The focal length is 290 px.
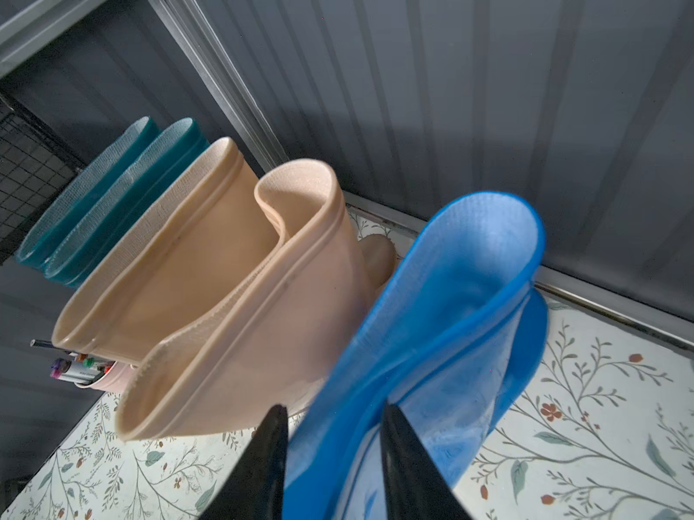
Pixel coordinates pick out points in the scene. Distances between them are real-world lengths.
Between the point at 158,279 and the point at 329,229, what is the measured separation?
0.434 ft

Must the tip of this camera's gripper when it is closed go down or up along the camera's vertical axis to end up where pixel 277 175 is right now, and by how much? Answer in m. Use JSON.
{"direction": "up", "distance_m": 0.096}

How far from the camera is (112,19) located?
37.9 centimetres

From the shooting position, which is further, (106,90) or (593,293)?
(106,90)

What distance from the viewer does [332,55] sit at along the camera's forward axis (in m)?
0.333

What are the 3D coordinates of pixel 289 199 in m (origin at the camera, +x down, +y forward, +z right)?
(-0.033, 0.171, -0.034)

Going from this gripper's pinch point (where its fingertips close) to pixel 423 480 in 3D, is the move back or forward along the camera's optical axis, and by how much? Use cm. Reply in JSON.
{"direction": "back", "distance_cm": 3.4}

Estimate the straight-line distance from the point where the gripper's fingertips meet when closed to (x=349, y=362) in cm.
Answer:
1.7

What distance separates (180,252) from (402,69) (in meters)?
0.259

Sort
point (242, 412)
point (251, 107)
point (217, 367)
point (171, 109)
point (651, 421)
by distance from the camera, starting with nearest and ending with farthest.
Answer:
point (217, 367) < point (242, 412) < point (651, 421) < point (171, 109) < point (251, 107)

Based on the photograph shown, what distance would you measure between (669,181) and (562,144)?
0.241 feet

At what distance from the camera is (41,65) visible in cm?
34.8

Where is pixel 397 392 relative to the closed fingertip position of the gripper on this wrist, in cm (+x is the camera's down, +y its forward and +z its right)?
(-0.9, 0.0, 1.9)

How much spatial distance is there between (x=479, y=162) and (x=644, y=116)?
131 mm

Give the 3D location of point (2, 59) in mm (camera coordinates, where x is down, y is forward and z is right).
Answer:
(-214, 314, -394)

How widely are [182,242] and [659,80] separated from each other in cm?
32.3

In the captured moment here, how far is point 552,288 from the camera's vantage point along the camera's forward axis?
35.0cm

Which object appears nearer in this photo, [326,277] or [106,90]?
[326,277]

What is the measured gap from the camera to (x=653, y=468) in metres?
0.253

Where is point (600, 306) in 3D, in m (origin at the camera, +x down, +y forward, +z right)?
(0.046, 0.324, 0.272)

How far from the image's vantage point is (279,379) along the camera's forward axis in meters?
0.176

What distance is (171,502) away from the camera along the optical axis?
370mm

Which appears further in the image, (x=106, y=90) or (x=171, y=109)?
(x=171, y=109)

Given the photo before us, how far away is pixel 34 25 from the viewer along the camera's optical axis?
32.4 cm

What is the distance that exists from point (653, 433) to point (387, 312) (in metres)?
0.316

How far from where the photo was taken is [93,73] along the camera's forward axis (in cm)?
38.5

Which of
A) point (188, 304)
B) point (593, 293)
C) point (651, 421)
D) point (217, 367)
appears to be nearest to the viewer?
point (217, 367)
